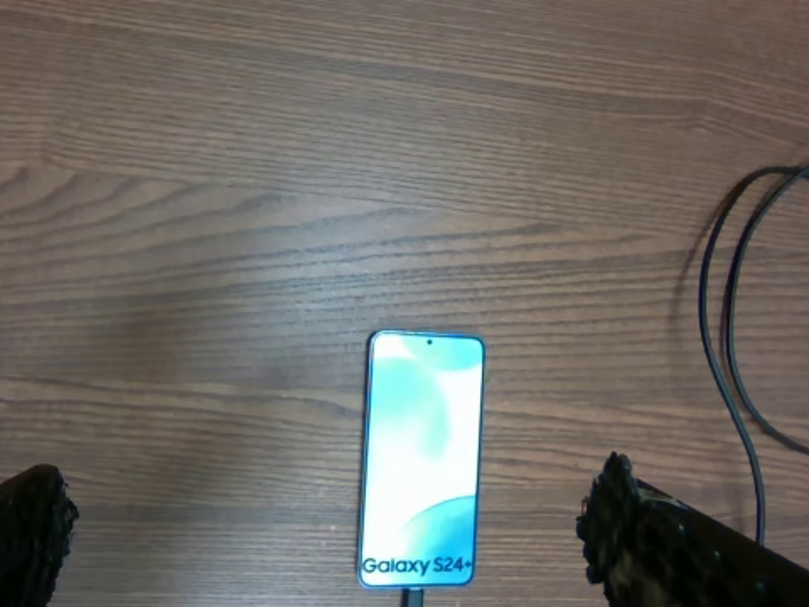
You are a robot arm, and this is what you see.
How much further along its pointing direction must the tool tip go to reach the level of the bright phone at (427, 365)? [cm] 22 centimeters
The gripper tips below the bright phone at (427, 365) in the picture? yes
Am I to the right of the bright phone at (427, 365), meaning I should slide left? no
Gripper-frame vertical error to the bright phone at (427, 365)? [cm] 11 centimeters down
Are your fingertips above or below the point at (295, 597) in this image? above
